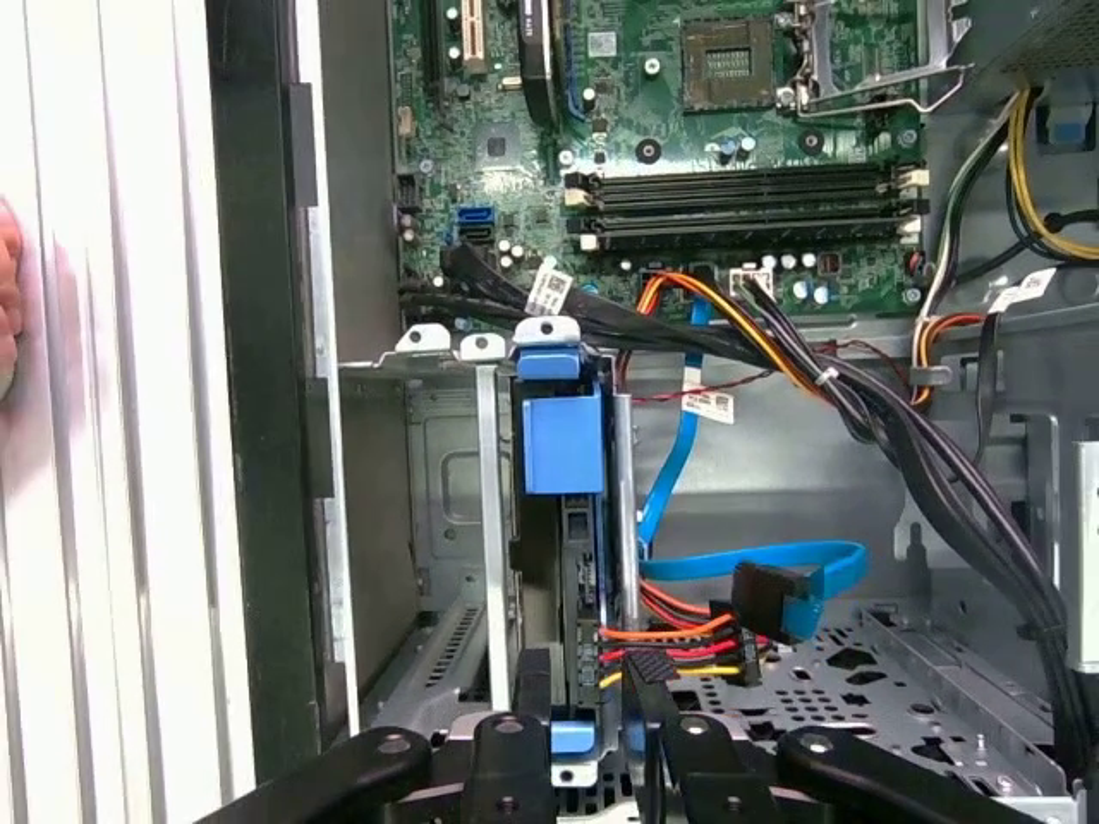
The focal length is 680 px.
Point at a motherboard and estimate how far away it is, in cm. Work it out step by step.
Pixel: (624, 141)
Edges: (397, 157), (921, 157)
Apparent size = 921 - 397 = 524 px
Actual size ≈ 24.5 cm
Distance = focal length * actual size / apparent size = 680 * 24.5 / 524 = 31.8 cm
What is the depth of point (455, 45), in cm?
31.8
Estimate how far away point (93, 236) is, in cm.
35.9
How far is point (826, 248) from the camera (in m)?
0.316
